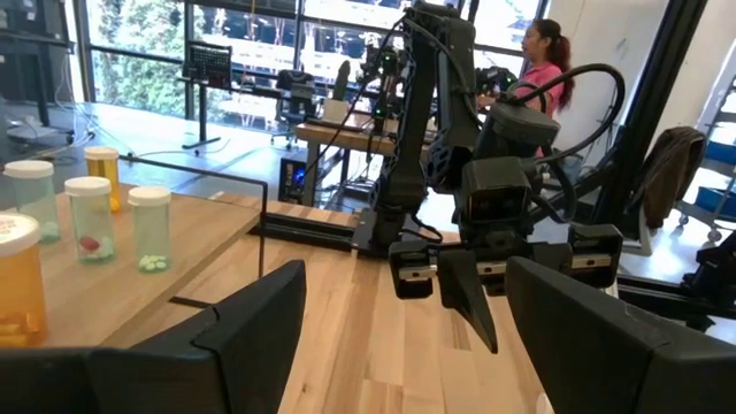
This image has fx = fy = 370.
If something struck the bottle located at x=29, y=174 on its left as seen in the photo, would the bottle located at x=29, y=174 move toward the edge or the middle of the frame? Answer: The middle
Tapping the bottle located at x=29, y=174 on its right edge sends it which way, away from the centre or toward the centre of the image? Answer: Away from the centre
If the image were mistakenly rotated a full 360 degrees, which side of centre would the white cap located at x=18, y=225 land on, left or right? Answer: Left
